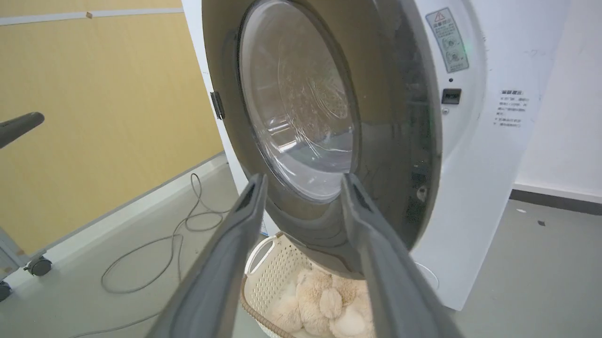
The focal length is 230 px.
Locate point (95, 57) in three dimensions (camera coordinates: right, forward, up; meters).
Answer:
(-0.708, 0.759, 0.381)

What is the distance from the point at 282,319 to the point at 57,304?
2.342 feet

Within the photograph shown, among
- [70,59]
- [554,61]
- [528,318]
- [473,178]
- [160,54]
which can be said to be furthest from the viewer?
[160,54]

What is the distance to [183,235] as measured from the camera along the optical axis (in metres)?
0.85

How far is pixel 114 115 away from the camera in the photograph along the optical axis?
2.778 feet

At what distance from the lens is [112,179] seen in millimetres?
883

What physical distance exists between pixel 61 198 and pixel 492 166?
1198mm

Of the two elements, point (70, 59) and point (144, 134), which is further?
point (144, 134)

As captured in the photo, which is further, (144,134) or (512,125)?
(144,134)

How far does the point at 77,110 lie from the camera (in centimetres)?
75.1

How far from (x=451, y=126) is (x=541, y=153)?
0.60 meters

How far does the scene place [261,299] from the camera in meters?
0.52

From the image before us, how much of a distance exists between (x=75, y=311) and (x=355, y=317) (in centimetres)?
78.3

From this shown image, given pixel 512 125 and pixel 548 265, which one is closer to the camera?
pixel 512 125

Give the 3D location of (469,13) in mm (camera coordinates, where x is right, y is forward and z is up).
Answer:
(198, 259, 182)

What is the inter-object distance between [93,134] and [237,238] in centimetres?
103.8

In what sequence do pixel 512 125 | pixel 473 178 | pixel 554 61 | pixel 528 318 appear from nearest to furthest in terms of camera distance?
pixel 554 61
pixel 512 125
pixel 473 178
pixel 528 318

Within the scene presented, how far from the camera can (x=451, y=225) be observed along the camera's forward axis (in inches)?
15.29

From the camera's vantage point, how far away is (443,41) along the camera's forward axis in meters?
0.29

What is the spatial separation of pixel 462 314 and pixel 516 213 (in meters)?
0.43

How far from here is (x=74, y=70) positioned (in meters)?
0.72

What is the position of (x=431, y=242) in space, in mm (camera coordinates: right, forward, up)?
(245, 427, -140)

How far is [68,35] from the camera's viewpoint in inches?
27.01
